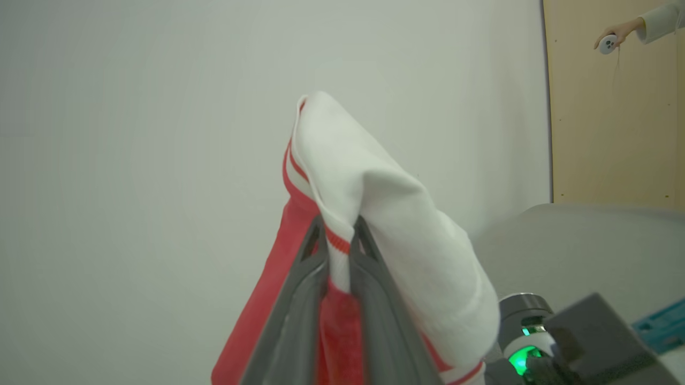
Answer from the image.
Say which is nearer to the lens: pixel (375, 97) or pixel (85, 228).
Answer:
pixel (85, 228)
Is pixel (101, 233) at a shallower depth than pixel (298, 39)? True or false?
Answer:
true
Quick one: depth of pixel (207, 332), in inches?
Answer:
about 23.9 inches
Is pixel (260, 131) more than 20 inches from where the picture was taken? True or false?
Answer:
true
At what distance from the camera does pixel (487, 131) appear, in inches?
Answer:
about 45.2 inches
